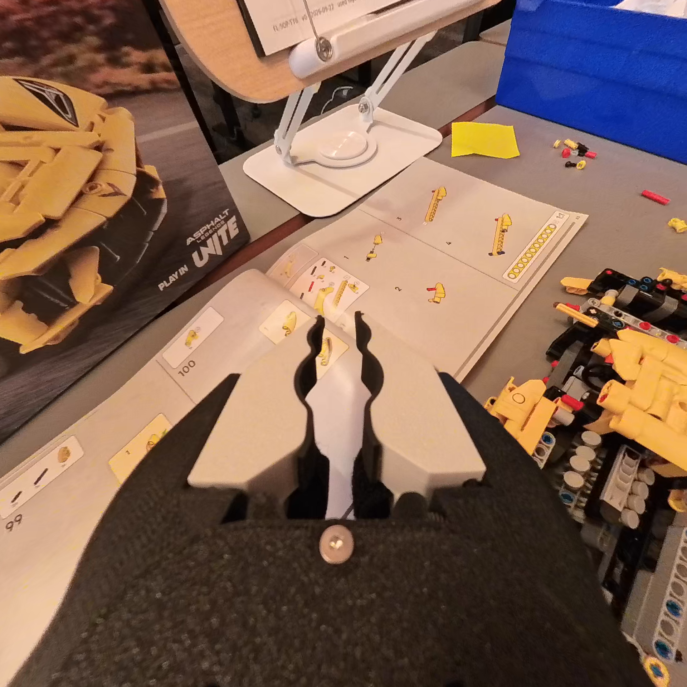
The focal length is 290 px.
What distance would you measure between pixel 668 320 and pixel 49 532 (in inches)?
17.12

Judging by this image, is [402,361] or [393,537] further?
[402,361]

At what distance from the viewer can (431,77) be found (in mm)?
466

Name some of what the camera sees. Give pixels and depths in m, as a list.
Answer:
- open instruction booklet (427, 260): 0.268 m
- white stand (342, 163): 0.347 m
- blue bin (594, 67): 0.315 m

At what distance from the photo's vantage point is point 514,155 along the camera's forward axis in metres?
0.343

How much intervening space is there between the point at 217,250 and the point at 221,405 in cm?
23.3

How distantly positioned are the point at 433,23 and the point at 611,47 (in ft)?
0.694

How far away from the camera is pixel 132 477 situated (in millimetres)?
64

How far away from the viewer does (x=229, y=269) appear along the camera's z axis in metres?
0.286

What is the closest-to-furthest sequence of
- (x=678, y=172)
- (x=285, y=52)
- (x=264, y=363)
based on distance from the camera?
(x=264, y=363) → (x=285, y=52) → (x=678, y=172)

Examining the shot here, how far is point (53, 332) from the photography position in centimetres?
20.0

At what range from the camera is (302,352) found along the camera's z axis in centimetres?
10.4

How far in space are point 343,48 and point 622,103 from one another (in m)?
0.340

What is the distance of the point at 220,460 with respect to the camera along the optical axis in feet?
0.221

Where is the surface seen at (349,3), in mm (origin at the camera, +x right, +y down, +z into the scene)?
(4, -233, 197)

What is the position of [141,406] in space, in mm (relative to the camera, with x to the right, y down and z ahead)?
(-150, 47, 214)

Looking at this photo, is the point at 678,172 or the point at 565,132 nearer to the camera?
the point at 678,172

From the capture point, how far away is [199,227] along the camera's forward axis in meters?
0.248
